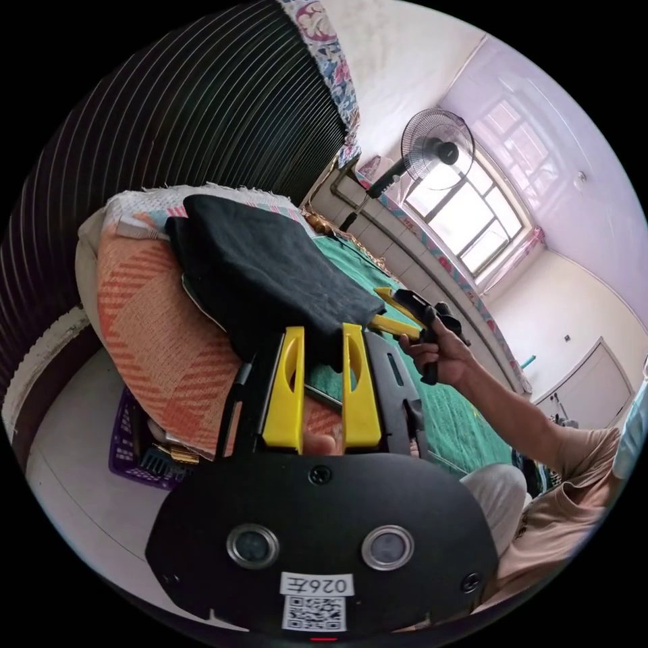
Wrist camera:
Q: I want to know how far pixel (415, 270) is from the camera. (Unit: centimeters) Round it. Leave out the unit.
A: 203
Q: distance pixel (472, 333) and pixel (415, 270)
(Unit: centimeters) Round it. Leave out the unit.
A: 133
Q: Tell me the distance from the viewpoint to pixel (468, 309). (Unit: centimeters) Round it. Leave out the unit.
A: 210
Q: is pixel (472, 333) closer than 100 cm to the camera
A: no
